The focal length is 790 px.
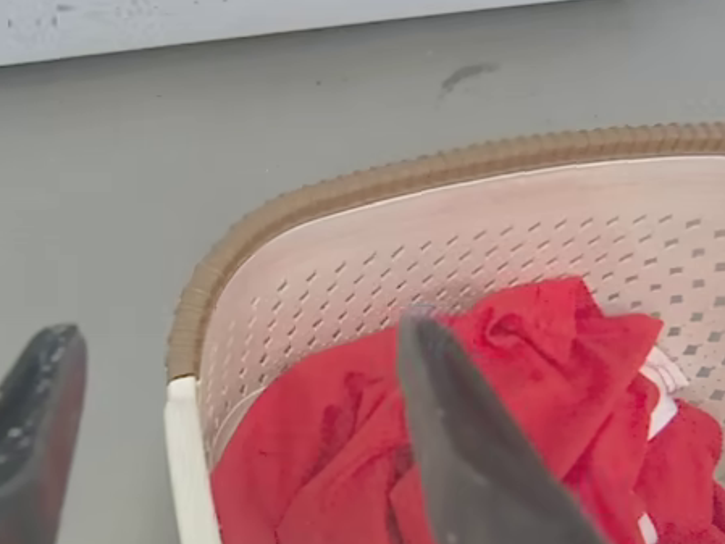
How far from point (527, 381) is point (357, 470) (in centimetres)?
8.4

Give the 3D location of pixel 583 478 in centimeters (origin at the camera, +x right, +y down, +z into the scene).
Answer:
(8.8, 8.3, 32.7)

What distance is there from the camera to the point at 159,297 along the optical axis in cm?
41.1

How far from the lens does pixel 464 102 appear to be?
526 millimetres

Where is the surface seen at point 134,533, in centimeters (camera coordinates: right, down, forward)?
(-10.6, 12.2, 35.8)

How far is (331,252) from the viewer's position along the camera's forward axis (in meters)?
0.305

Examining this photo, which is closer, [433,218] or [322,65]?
[433,218]

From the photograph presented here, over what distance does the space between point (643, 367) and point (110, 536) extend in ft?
0.899

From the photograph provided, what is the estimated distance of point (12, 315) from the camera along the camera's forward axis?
38.8cm

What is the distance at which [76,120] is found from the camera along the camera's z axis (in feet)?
1.468

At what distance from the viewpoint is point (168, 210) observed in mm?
435

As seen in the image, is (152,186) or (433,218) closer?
(433,218)

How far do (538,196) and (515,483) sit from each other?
10.73 inches

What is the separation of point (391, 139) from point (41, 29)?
21.3 centimetres

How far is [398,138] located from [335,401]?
0.207 metres

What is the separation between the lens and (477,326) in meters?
0.356

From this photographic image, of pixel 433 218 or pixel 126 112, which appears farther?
pixel 126 112

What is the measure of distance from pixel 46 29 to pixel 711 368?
1.253 feet

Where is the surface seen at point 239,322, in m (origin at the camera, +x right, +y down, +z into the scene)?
(-0.047, 0.019, 0.299)

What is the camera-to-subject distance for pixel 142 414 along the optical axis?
15.02 inches

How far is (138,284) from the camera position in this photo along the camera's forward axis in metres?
0.411
